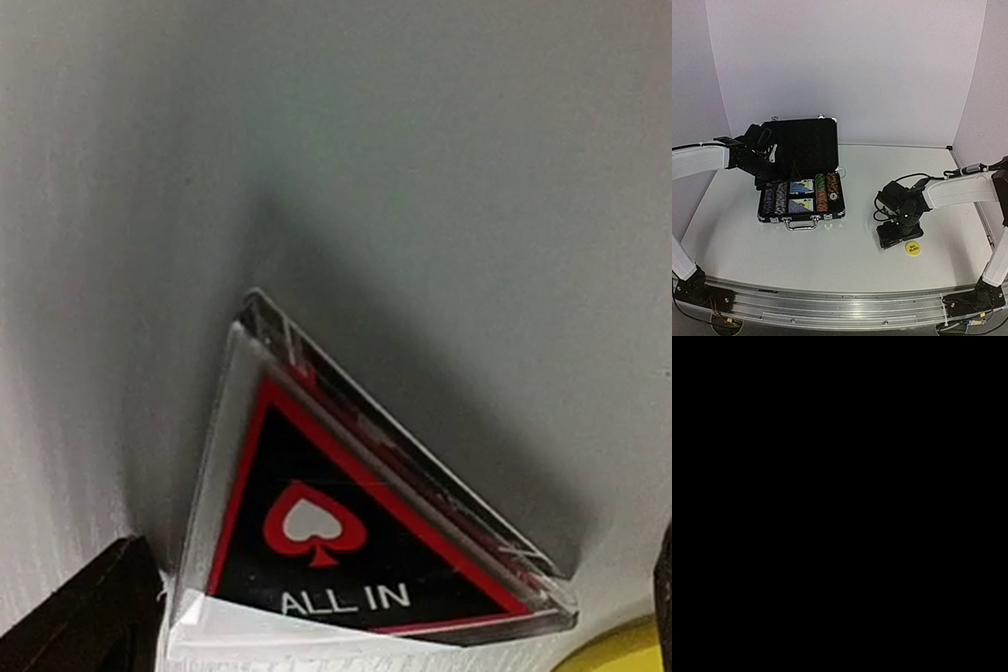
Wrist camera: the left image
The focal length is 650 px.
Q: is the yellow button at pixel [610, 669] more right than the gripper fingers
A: Yes.
